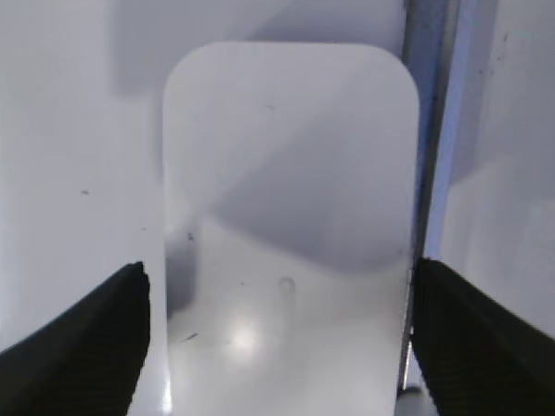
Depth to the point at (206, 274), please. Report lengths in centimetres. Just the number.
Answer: 12.0
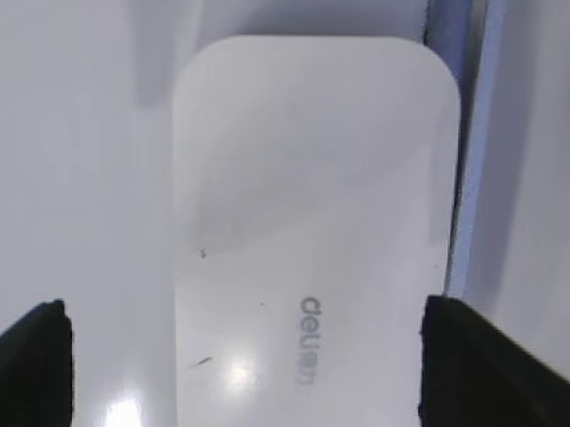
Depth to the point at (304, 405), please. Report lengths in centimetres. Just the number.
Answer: 16.3
